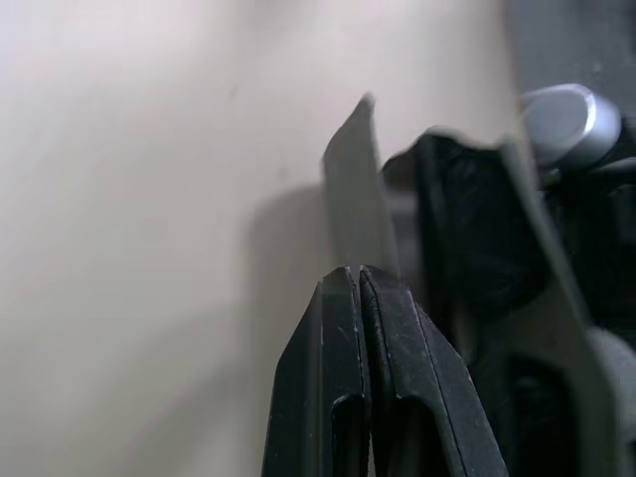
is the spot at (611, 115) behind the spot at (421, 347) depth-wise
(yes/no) Yes.
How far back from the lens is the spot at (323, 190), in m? 0.156
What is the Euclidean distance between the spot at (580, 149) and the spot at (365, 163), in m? 0.322
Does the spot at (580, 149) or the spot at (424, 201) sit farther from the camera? spot at (580, 149)
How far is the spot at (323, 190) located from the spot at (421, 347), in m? 0.099
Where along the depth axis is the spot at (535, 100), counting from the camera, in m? 0.380
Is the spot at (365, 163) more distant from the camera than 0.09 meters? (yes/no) Yes.
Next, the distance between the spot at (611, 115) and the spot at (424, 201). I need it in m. 0.327
